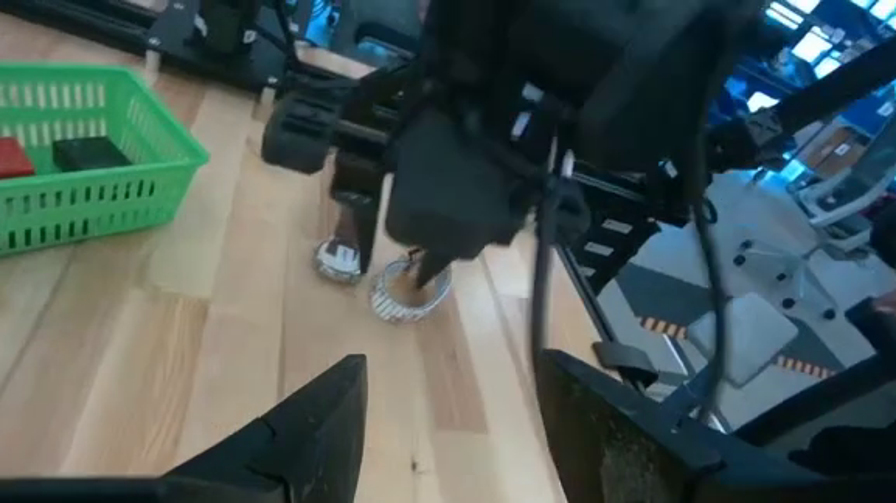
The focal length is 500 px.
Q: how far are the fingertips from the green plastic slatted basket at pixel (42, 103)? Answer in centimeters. 34.9 cm
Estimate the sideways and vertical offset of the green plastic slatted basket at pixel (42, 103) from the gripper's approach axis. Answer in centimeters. left: 24.7 cm, up: 5.6 cm
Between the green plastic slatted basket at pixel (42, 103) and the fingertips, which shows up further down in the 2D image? the fingertips
